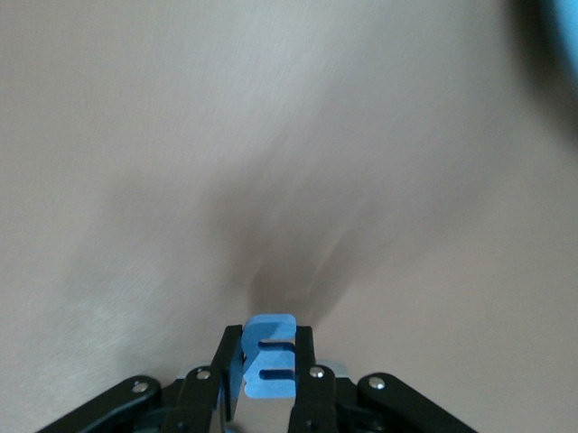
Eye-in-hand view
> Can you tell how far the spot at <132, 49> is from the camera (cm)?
15.5
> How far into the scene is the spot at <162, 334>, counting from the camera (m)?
0.180
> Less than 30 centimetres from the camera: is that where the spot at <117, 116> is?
Yep.
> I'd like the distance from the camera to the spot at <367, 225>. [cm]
18.0
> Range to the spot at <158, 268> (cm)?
17.3
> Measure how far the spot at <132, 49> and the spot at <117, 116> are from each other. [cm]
3.1
